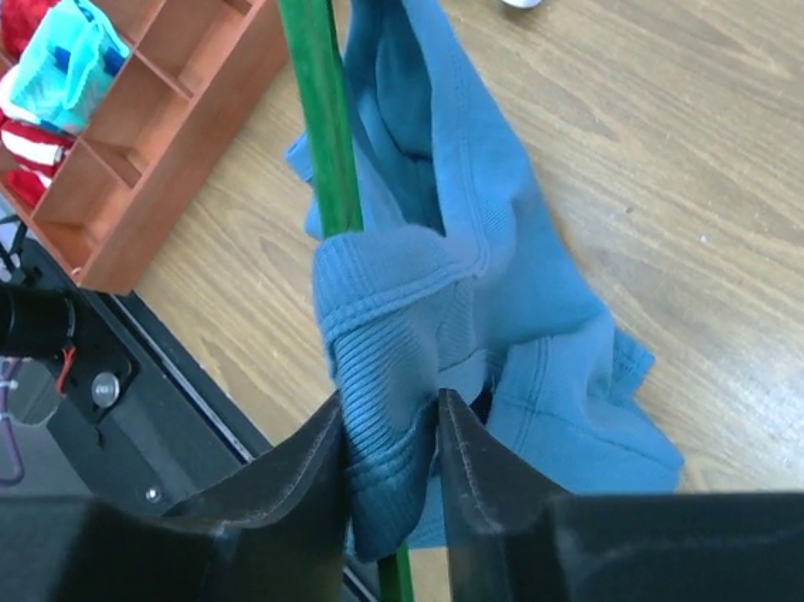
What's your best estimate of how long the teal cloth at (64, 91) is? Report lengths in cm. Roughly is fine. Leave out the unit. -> 10
